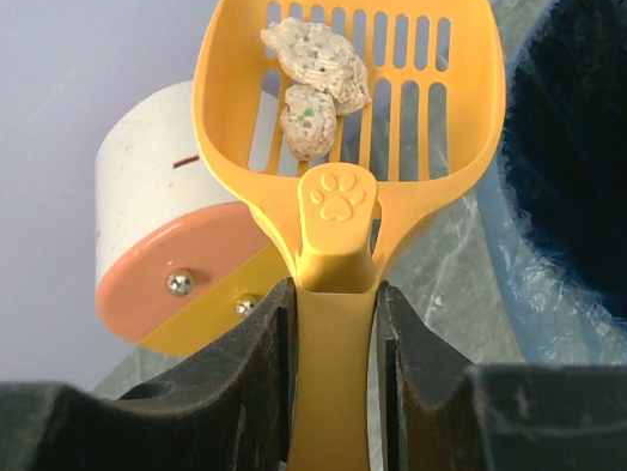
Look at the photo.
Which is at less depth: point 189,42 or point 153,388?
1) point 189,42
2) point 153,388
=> 2) point 153,388
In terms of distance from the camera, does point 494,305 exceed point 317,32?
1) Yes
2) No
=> 1) Yes
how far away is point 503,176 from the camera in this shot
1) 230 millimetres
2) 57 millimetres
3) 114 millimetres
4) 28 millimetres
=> 1) 230 millimetres
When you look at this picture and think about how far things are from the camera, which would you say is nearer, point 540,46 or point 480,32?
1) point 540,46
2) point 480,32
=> 2) point 480,32
